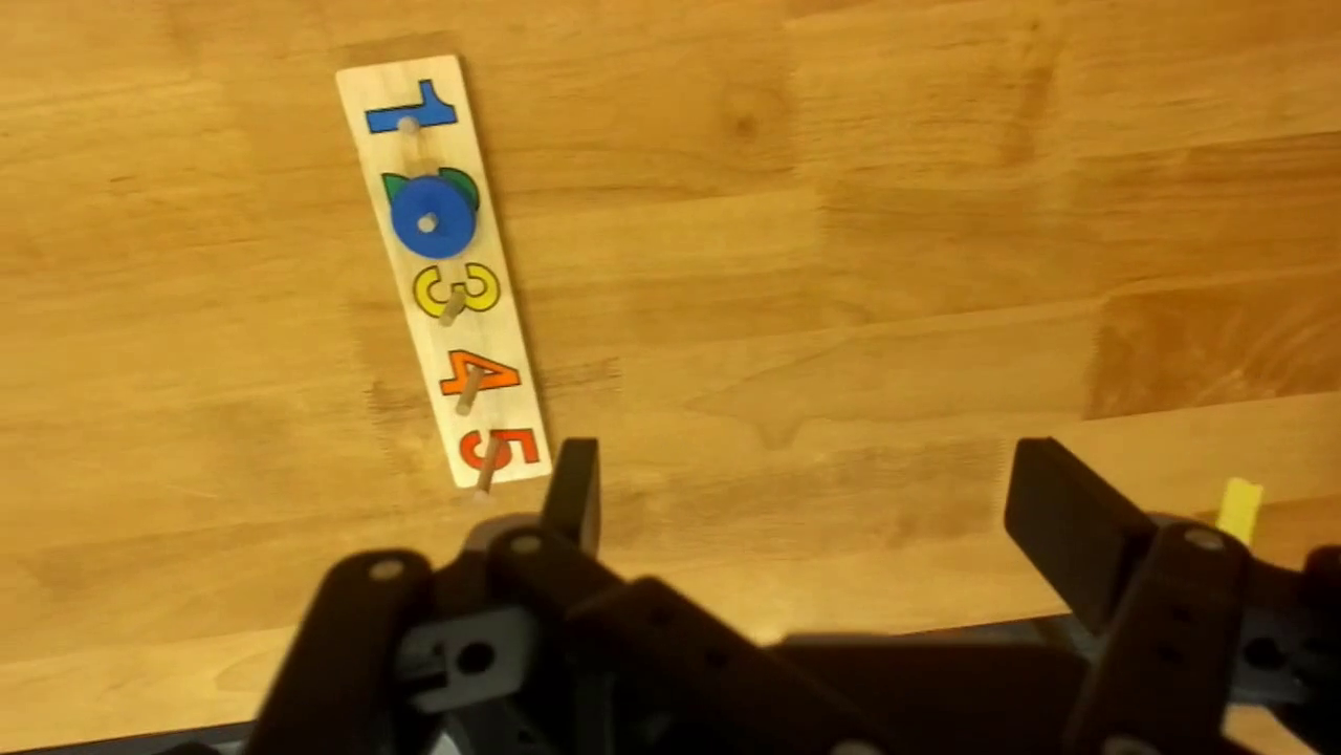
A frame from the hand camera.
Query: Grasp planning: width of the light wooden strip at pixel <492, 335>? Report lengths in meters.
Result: 0.056
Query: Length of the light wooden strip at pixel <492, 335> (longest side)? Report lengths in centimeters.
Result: 21.8
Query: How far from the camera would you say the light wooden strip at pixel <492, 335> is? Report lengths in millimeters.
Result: 392
